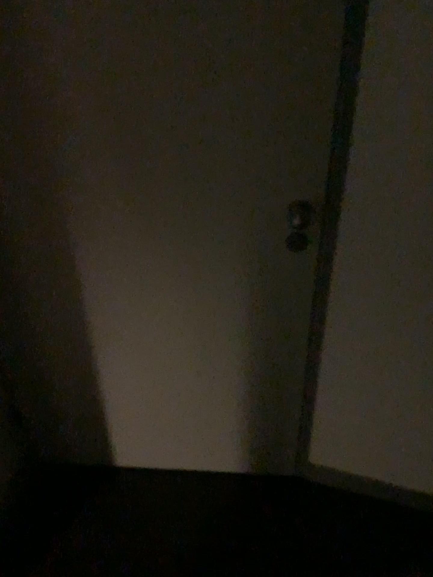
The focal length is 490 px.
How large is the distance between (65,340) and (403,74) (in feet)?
3.67

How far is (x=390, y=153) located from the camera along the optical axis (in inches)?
41.5

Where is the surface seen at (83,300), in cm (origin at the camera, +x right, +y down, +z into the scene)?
(-37, 5, 137)

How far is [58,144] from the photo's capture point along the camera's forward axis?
1.12 meters

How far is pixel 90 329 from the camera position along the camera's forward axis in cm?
142

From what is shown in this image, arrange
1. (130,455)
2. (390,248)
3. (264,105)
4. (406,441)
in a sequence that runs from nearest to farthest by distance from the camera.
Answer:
(264,105) < (390,248) < (406,441) < (130,455)

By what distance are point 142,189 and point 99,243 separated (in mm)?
196

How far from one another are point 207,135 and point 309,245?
37cm

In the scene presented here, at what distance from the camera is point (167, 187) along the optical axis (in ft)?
3.81

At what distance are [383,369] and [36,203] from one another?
103 centimetres

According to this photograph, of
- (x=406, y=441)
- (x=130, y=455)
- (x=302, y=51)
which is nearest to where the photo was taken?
(x=302, y=51)

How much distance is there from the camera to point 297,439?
162 cm

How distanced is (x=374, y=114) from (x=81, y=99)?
0.63 meters

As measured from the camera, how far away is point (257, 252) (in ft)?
4.06

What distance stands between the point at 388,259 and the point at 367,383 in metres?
0.41

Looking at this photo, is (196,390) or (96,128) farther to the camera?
(196,390)

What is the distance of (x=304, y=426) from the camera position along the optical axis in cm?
158

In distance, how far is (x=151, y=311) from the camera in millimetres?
1367

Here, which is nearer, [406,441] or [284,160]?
[284,160]

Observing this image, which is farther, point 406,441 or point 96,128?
point 406,441

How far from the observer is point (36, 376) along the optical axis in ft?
5.09

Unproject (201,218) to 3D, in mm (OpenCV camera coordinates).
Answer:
(-36, -156, 1200)

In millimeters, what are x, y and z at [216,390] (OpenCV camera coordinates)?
(3, 334, 1516)
